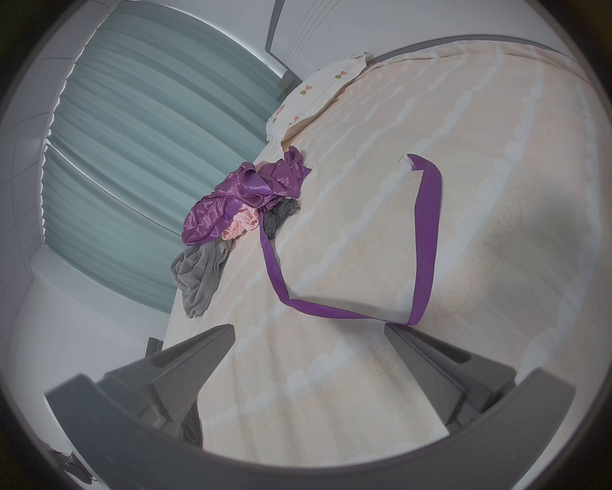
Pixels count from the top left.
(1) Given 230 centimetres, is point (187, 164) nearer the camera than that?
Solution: Yes
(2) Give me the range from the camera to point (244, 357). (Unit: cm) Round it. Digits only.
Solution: 17
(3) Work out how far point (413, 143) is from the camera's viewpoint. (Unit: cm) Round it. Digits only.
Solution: 13
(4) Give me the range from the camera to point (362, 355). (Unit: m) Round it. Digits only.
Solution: 0.09
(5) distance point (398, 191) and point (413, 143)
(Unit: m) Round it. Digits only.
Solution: 0.07
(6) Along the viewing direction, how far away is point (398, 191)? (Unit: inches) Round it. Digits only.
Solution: 5
